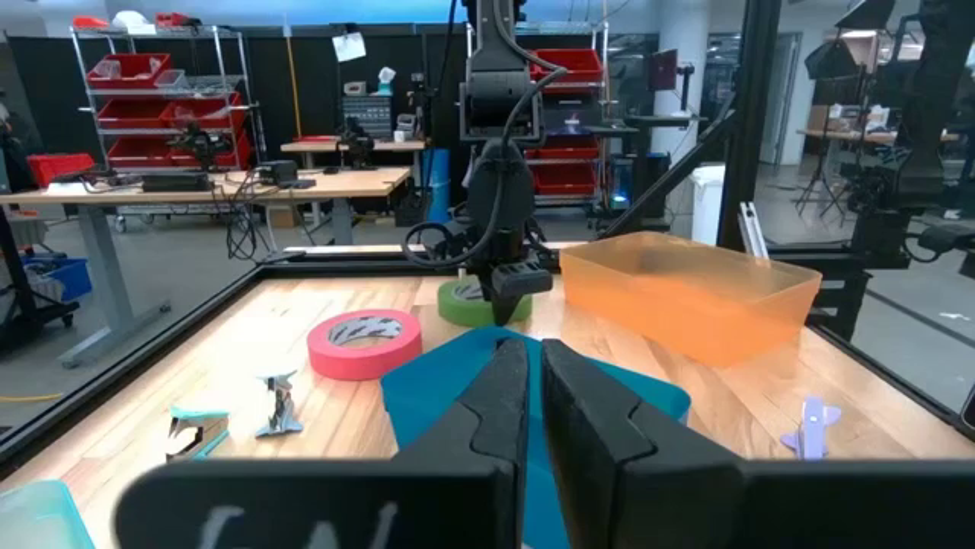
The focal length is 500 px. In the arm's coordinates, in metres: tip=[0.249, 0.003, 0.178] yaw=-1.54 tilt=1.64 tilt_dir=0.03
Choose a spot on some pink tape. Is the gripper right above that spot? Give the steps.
Pink tape: pixel (343, 363)
Going straight down, the gripper lands: below the picture
Error right in the picture: about -0.154 m
Error up in the picture: about 0.327 m
Picture right, in the arm's axes = (cos(yaw), sin(yaw)) = (cos(-1.54), sin(-1.54)) = (0.031, -1.000)
Picture up, in the arm's axes = (-sin(yaw), cos(yaw)) = (1.000, 0.031)
Move = error right * picture right + error up * picture up = -0.154 * (0.031, -1.000) + 0.327 * (1.000, 0.031) = (0.322, 0.164) m
Target = tip + move = (0.249, 0.003) + (0.322, 0.164) = (0.571, 0.167) m
Length of the move = sqrt(0.322^2 + 0.164^2) = 0.361 m
Lined up (within 0.02 m)? 0.361 >= 0.02, so no
